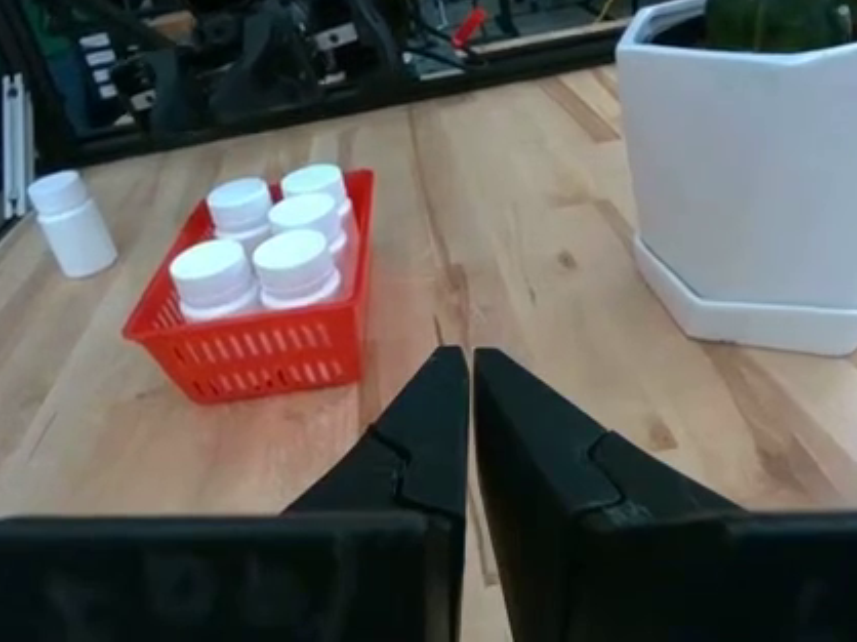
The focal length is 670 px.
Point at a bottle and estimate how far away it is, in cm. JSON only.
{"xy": [68, 218], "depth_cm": 47.3}
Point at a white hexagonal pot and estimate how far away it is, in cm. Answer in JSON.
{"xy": [784, 142], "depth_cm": 24.5}
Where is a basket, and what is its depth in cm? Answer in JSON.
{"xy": [265, 353], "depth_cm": 31.5}
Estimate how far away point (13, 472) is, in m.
0.325
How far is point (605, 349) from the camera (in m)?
0.326
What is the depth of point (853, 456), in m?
0.249
